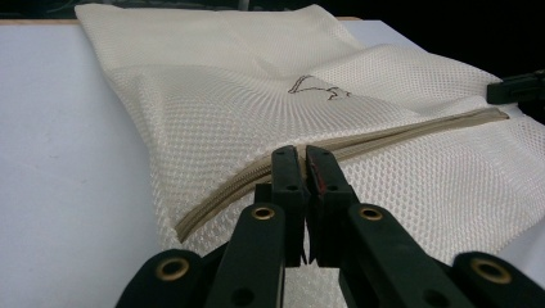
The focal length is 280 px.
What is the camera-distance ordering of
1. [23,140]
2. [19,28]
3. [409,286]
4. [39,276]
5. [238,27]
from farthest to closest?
[238,27], [19,28], [23,140], [39,276], [409,286]

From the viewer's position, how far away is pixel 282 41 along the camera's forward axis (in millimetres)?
416

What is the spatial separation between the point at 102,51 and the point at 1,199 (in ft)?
0.577

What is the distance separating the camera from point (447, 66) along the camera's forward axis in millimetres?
326

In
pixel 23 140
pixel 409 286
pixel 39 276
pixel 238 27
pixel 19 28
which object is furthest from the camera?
pixel 238 27

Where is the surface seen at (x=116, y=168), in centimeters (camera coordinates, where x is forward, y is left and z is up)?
(21.2, 12.0, -1.1)

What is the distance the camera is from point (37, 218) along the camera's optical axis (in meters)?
0.175

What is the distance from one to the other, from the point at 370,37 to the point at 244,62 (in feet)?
1.002

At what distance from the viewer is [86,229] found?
17.8 cm

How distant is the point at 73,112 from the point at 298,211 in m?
0.243

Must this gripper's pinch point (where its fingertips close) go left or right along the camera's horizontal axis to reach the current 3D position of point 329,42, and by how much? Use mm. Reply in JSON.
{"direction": "right", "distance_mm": 84}

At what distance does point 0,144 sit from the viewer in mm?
203

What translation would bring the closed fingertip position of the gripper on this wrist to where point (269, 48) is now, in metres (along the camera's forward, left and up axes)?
(0.279, 0.014, 0.157)

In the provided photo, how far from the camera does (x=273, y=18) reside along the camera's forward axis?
464 millimetres

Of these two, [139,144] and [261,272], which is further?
[139,144]

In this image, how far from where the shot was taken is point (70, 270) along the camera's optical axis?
0.161 m

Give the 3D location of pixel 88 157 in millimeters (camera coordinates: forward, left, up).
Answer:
(212, 141, -2)

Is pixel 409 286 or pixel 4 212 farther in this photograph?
pixel 4 212

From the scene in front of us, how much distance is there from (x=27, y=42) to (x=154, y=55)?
120 millimetres

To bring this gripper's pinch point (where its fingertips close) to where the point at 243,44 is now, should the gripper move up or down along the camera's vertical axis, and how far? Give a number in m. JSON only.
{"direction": "up", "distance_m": 0.158}

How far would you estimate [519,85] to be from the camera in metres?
0.297

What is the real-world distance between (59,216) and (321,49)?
390 millimetres

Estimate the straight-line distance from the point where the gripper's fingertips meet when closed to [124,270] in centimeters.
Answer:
13.0

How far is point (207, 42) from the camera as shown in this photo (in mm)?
361

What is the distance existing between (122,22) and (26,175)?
0.229 meters

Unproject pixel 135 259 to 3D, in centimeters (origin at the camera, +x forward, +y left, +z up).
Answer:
(17.4, 8.6, -6.6)

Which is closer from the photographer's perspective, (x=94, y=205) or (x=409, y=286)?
(x=409, y=286)
